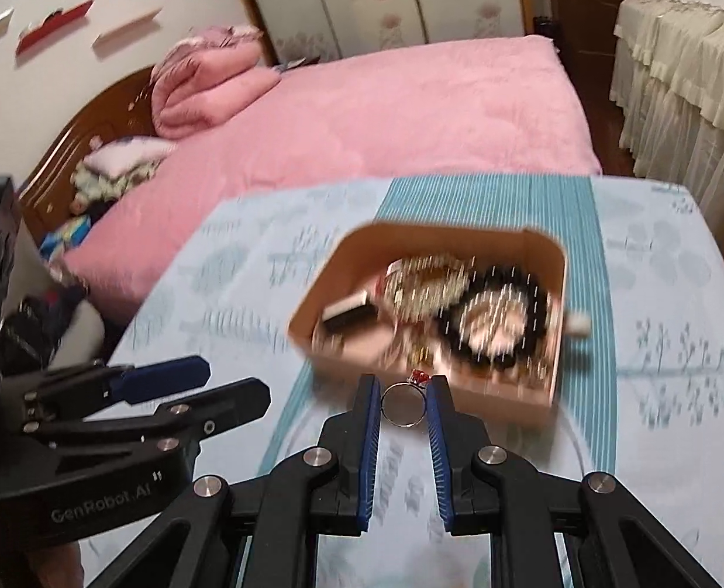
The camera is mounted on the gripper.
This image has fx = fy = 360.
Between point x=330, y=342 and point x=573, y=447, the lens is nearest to point x=573, y=447.
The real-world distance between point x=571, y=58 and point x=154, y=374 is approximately 3.279 m.
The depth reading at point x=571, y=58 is 2.084 m.
